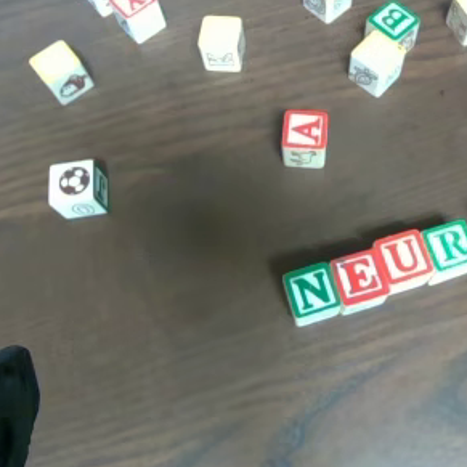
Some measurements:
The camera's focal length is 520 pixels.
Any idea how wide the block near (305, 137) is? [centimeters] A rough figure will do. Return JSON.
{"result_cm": 3}
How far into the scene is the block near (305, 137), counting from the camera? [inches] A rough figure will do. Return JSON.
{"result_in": 14}
